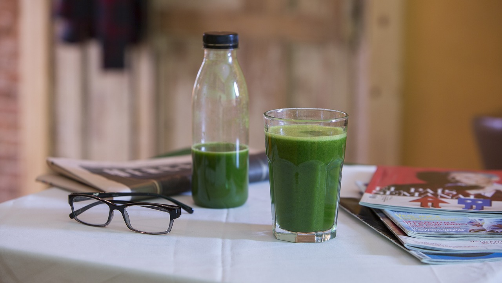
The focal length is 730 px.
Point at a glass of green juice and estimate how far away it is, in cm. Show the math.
Location: (304, 171)
Opposite edges: (304, 241), (306, 109)
Apparent size = sqrt((306 - 304)^2 + (241 - 109)^2) = 132 px
Real size ≈ 13.5 cm
Distance = focal length * real size / apparent size = 730 * 13.5 / 132 = 74.7 cm
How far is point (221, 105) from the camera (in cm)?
86.3
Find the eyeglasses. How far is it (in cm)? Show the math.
Location: (129, 211)
Opposite edges: (70, 205), (192, 212)
Apparent size = sqrt((192 - 70)^2 + (212 - 205)^2) = 122 px
Real size ≈ 13.4 cm
Distance = focal length * real size / apparent size = 730 * 13.4 / 122 = 80.2 cm
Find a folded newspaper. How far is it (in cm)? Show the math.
Location: (134, 174)
Opposite edges: (38, 178), (267, 170)
Apparent size = sqrt((267 - 38)^2 + (178 - 170)^2) = 229 px
Real size ≈ 28.6 cm
Distance = focal length * real size / apparent size = 730 * 28.6 / 229 = 91.2 cm
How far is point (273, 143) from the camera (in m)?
0.750
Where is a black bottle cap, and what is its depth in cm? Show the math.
Location: (220, 39)
Opposite edges: (202, 39), (238, 40)
Apparent size = sqrt((238 - 202)^2 + (40 - 39)^2) = 36 px
Real size ≈ 4.0 cm
Distance = focal length * real size / apparent size = 730 * 4.0 / 36 = 81.1 cm
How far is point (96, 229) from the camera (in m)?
0.762
